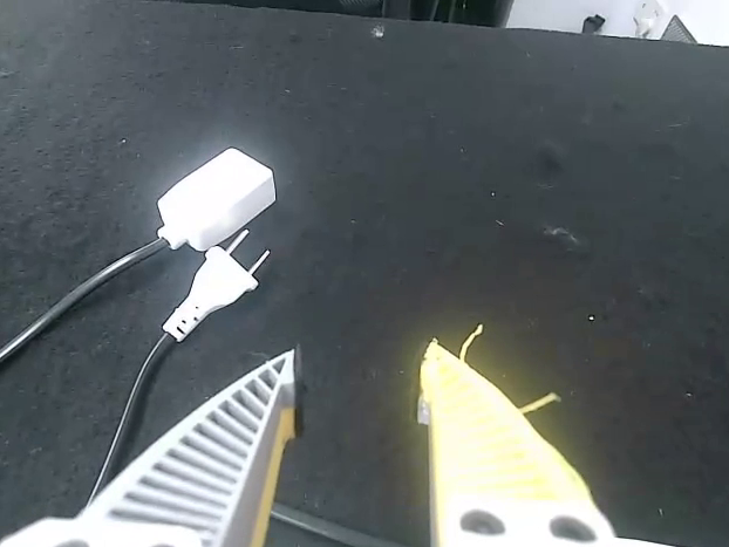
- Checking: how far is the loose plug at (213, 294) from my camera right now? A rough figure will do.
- 8 inches
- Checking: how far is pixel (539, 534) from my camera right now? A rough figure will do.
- 3 inches
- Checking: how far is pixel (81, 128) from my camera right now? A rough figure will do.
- 11 inches
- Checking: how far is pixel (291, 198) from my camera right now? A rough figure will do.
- 10 inches
